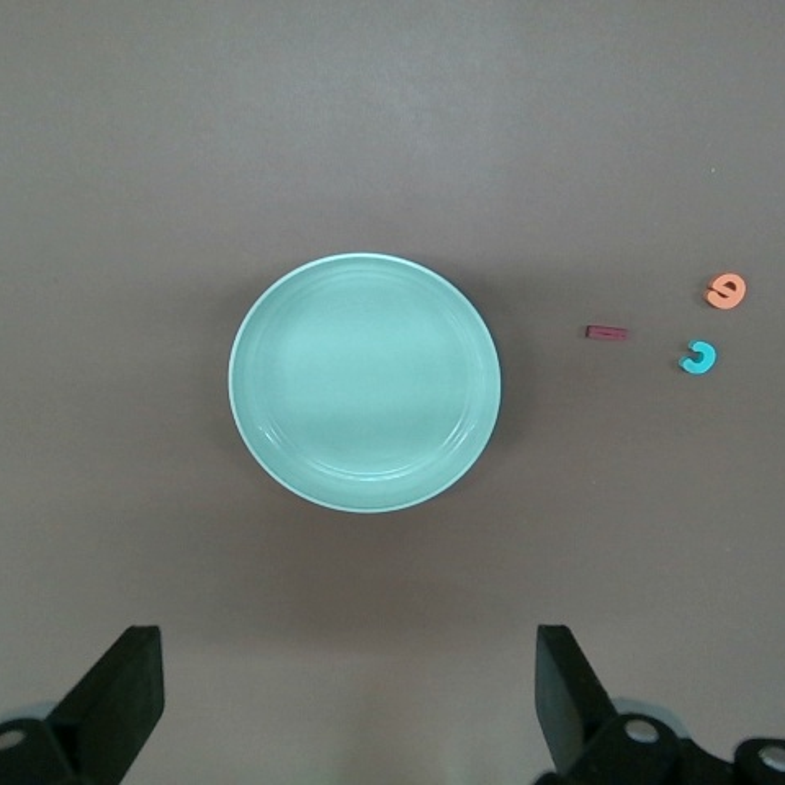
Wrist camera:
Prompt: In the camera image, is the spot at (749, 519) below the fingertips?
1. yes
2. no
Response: 2.

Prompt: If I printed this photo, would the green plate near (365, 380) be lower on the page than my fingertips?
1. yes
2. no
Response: 2.

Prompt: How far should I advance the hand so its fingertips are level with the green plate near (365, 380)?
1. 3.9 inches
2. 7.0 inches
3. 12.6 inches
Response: 3.

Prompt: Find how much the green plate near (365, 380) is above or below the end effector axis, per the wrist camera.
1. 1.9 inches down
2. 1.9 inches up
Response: 2.

